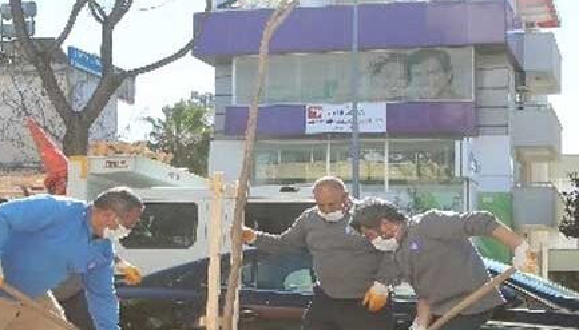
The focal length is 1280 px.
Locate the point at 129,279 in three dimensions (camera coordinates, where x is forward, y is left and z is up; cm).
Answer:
(808, 102, -73)

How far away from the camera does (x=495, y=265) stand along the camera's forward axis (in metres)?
9.28

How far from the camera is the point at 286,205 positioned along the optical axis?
12310 mm

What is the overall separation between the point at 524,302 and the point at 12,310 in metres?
3.85

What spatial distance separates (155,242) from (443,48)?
26.4 m

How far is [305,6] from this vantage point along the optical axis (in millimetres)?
40618

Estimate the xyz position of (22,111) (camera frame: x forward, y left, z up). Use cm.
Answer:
(3638, 764, 153)

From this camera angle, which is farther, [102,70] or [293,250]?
[102,70]

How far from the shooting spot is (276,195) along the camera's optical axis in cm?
1237

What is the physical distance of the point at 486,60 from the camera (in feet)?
127

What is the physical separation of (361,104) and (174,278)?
28.2 m

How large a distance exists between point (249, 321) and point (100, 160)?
4153 millimetres

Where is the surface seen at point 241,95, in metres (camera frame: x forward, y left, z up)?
(40.01, 1.50, 2.16)

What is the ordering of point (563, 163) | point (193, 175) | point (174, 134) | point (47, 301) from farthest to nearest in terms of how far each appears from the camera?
point (563, 163), point (174, 134), point (193, 175), point (47, 301)

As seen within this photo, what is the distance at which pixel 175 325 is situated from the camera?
10.1 meters

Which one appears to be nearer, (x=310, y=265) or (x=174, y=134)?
(x=310, y=265)

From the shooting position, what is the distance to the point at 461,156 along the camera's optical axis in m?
37.1

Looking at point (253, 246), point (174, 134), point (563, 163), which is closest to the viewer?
point (253, 246)

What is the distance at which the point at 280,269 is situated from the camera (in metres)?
9.85

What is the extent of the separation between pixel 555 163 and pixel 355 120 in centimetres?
2230

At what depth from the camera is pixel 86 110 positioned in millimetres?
22623

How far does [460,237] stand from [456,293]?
34cm

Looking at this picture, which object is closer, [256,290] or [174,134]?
[256,290]
